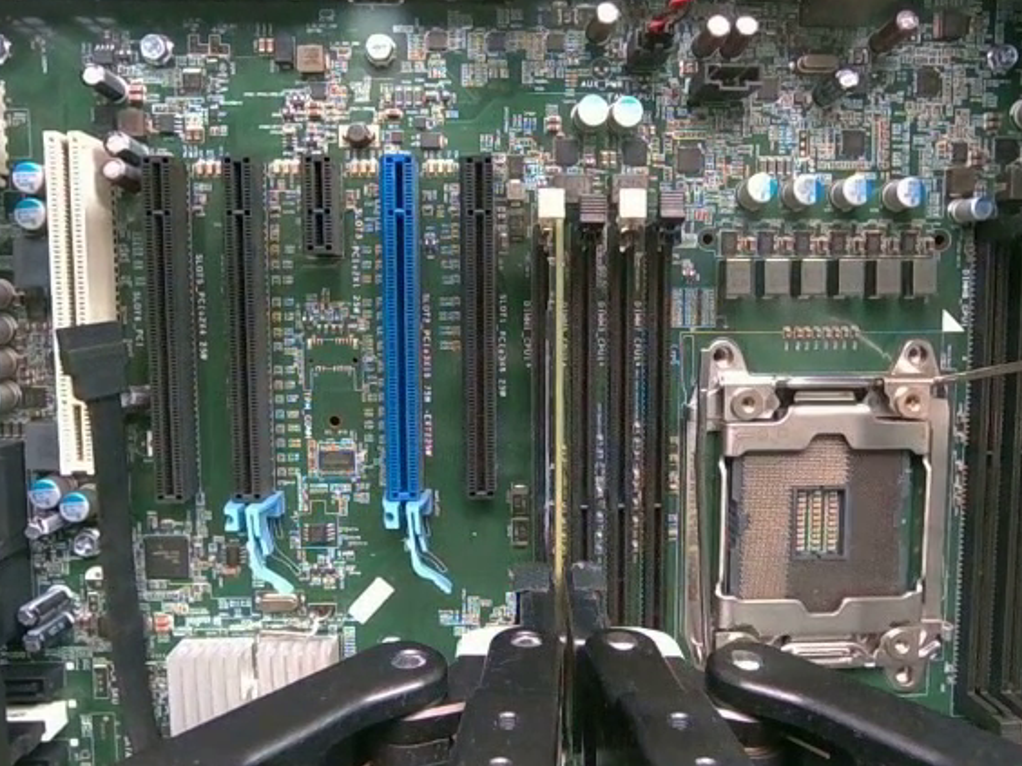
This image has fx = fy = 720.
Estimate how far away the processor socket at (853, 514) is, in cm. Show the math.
True size ≈ 7.6 cm
Opposite edges: (685, 514), (946, 514)
Size in pixels = 946 − 685 = 261 px
Distance from the camera = focal length × true size / size in pixels = 720 × 7.6 / 261 = 21.0 cm
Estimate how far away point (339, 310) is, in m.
0.194
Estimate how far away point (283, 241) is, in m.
0.193
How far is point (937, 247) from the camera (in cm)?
20.0
